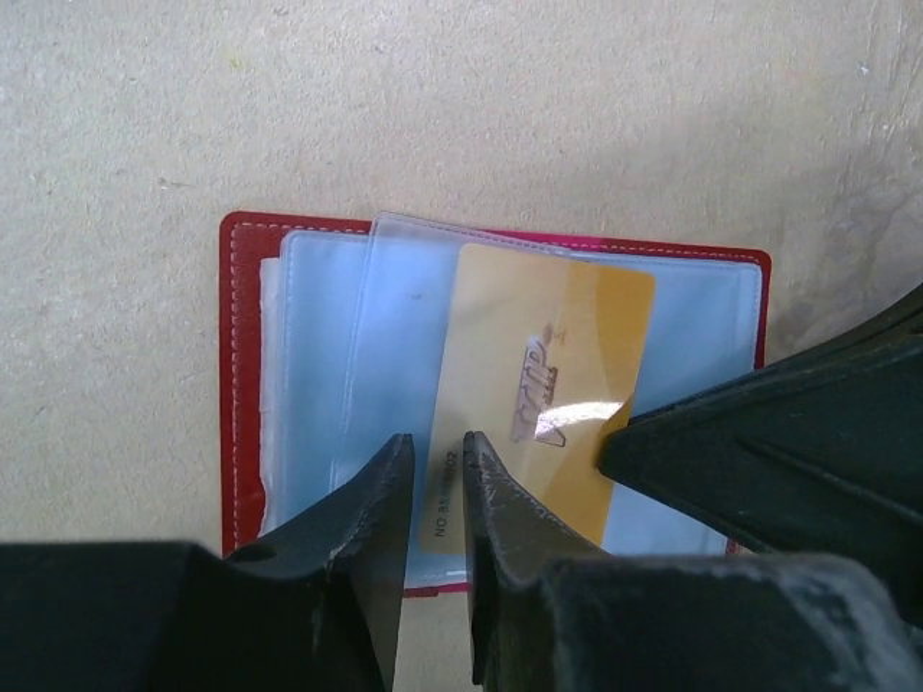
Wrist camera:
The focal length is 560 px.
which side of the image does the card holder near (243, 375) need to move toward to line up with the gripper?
right
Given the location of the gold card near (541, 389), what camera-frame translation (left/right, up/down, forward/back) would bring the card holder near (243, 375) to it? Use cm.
7.8 to the right, 0.4 down and 1.0 forward
